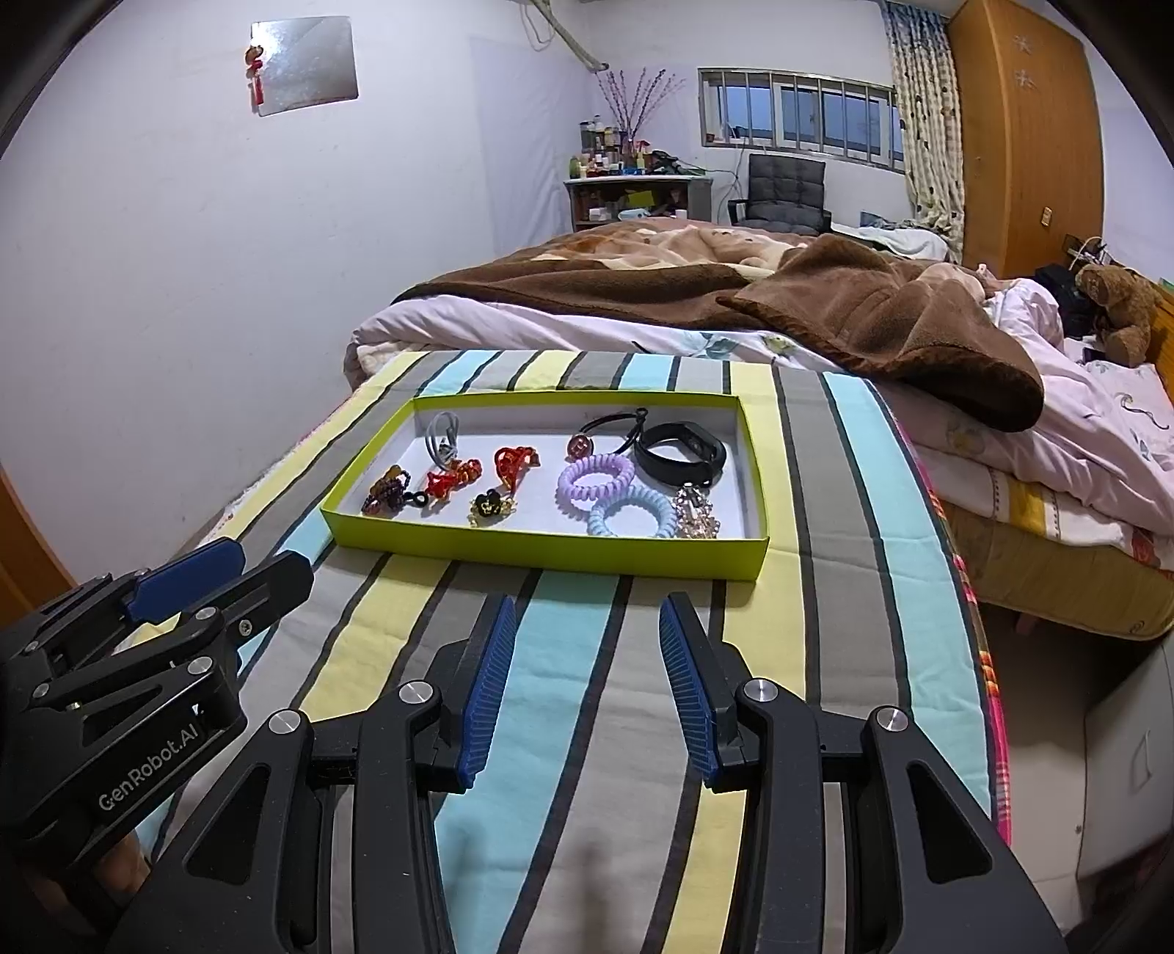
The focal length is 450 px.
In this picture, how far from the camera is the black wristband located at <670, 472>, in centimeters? 28.9
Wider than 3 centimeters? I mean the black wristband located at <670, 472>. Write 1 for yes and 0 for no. 1
